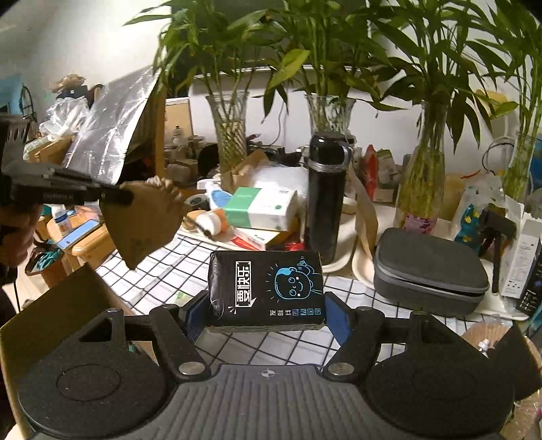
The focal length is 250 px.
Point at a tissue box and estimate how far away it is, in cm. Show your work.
Position in the image: (266, 290)
Edges: (209, 291), (323, 290)
Size in pixels = sqrt((323 - 209)**2 + (291 - 290)**2) = 114 px
True size ~ 5.8 cm
Depth = focal length * true size / size in pixels = 250 * 5.8 / 114 = 12.7 cm
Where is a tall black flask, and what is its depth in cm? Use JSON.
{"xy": [330, 155], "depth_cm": 36.1}
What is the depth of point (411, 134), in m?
0.83
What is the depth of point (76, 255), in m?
0.59
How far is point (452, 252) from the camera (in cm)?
36.6
